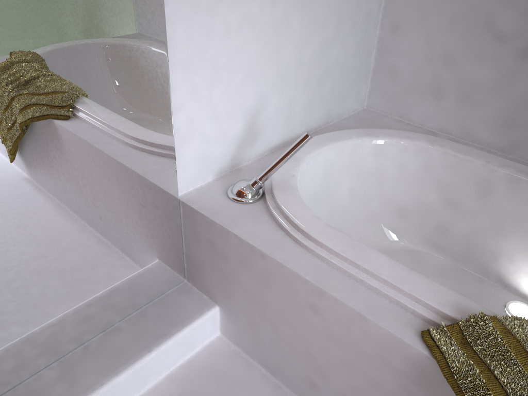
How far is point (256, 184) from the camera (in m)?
1.313
